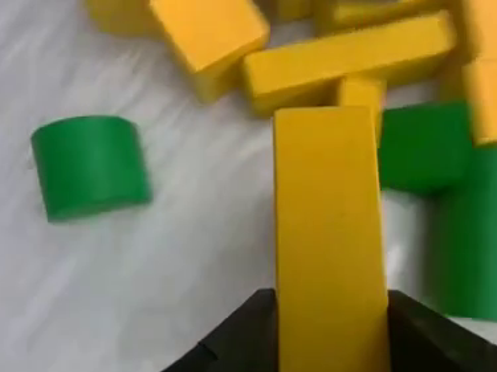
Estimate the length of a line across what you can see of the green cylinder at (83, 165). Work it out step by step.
True size ≈ 3.5 cm
Edges: (39, 176), (142, 152)
Size in the image = √((142 − 39)² + (176 − 152)²) = 106 px
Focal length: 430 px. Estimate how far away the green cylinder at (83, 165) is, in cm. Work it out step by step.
Depth = focal length × true size / size in the image = 430 × 3.5 / 106 = 14.2 cm
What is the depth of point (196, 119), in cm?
16.8
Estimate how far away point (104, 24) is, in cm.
16.1
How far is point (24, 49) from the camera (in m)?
0.17
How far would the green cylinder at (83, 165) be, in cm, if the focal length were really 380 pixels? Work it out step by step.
Depth = focal length × true size / size in the image = 380 × 3.5 / 106 = 12.5 cm
